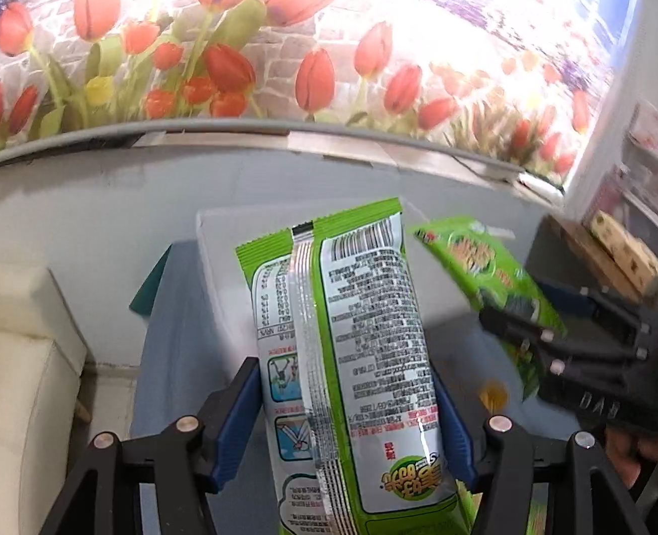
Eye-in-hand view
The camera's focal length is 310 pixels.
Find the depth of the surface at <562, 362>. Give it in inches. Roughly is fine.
It's about 5in away.
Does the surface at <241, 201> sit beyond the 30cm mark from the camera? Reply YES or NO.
YES
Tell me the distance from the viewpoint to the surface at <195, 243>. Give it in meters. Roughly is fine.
I'd say 0.46m.
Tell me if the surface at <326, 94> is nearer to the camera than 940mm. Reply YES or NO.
YES
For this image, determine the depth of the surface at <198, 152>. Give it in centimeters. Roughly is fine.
45cm or so.
